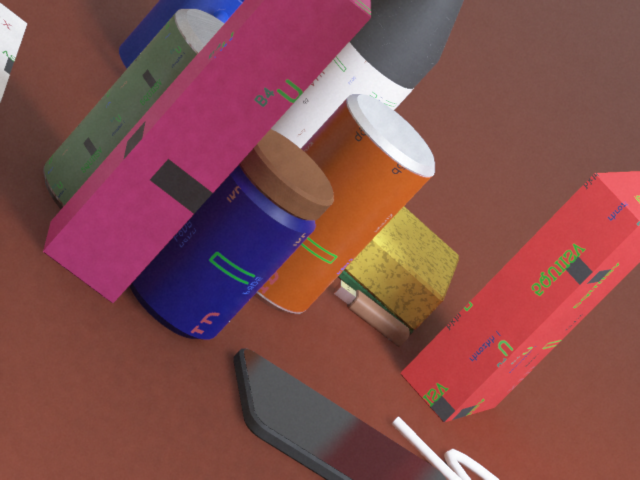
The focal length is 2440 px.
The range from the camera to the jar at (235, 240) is 126 cm.
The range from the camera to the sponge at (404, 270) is 151 cm.
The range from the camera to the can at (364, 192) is 137 cm.
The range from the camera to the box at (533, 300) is 143 cm.
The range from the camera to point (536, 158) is 207 cm.
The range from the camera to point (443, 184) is 182 cm.
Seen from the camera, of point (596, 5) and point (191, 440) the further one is point (596, 5).
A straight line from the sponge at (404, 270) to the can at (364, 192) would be 15 cm long.
